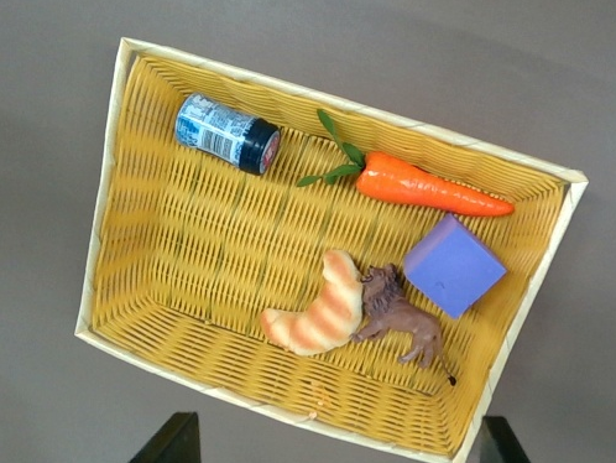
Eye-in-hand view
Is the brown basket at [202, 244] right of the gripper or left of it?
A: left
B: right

A

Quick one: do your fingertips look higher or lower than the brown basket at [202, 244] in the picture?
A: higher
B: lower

B

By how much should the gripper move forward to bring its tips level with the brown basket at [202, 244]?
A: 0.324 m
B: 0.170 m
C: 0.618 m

A

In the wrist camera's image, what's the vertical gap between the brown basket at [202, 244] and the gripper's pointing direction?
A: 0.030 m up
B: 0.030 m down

A

